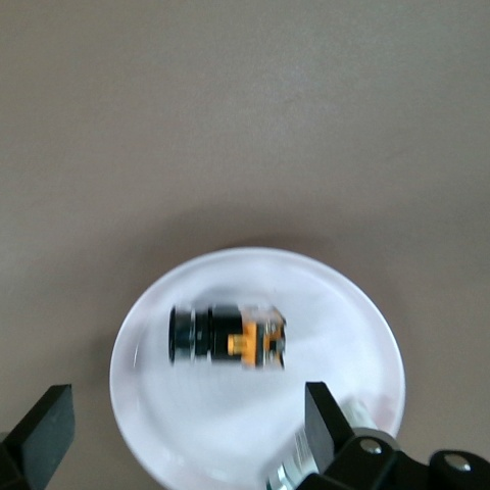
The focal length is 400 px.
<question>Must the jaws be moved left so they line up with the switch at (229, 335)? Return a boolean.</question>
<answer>false</answer>
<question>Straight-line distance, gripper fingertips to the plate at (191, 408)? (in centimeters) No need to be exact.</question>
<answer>roughly 13 cm</answer>
